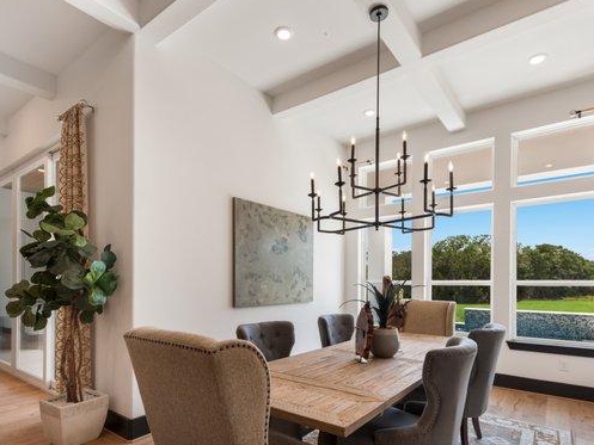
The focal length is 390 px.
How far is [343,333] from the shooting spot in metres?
3.75

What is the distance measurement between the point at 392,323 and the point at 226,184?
2106mm

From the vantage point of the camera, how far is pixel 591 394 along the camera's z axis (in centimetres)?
384

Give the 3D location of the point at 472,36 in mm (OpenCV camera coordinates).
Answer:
(1375, -1458, 3005)

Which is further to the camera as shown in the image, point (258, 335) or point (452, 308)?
point (452, 308)

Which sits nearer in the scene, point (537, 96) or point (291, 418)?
point (291, 418)

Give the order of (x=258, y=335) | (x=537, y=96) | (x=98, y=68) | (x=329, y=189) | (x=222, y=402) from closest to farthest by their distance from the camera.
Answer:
(x=222, y=402)
(x=258, y=335)
(x=98, y=68)
(x=537, y=96)
(x=329, y=189)

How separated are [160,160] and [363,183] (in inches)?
144

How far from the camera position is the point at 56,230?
115 inches

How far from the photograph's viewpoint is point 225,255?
385 centimetres

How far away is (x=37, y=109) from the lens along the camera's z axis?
4491mm

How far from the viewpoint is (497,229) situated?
455cm

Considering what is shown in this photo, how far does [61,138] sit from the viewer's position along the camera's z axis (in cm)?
372

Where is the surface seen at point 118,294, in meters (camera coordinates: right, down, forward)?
(-1.45, 0.58, 3.16)

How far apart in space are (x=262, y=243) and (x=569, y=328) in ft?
11.5

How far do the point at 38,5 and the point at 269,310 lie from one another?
345 centimetres

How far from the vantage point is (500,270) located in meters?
4.50

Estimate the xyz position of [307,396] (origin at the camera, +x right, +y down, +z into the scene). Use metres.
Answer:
(0.05, 0.83, 1.84)

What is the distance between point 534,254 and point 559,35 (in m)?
2.36

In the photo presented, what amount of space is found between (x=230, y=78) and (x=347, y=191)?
2649 mm

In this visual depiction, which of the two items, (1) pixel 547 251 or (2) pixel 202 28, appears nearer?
(2) pixel 202 28

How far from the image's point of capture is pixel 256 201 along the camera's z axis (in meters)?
4.30

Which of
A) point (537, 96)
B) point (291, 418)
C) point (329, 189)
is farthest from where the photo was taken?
point (329, 189)
